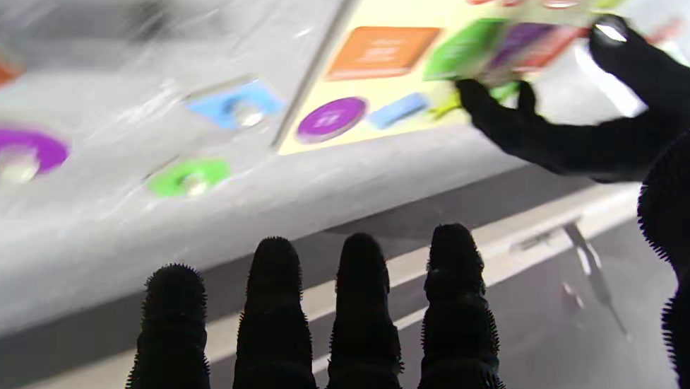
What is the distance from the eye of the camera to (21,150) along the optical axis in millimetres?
158

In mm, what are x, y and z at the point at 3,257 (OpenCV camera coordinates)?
(-204, 37, 235)

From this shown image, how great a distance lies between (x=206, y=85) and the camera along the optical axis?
172 mm

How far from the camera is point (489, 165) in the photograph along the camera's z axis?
2.132 feet

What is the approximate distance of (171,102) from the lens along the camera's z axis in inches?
6.81

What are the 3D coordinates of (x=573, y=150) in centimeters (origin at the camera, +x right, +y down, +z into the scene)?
(14.0, -2.7, 23.2)

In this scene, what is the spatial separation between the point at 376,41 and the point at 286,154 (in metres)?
0.107

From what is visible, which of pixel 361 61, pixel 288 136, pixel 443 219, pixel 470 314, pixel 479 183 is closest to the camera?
pixel 470 314

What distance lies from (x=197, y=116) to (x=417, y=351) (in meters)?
0.476

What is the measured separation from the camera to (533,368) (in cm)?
61.6

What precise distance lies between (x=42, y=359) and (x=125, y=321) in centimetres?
7.3

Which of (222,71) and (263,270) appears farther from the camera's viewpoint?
(222,71)

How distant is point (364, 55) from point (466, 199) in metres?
0.556

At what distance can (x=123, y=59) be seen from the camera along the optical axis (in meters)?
0.142

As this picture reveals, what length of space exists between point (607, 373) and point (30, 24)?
35.02 inches

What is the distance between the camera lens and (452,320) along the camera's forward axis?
0.346ft

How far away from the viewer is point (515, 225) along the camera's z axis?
73.4 cm

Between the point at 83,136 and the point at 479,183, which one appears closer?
the point at 83,136

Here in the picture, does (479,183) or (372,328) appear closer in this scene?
(372,328)

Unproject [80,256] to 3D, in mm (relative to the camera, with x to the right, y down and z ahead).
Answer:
(-189, 45, 282)

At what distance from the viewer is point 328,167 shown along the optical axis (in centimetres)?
33.0

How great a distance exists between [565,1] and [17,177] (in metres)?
0.296

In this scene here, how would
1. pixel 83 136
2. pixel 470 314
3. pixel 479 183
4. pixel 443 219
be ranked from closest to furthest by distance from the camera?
pixel 470 314 → pixel 83 136 → pixel 443 219 → pixel 479 183
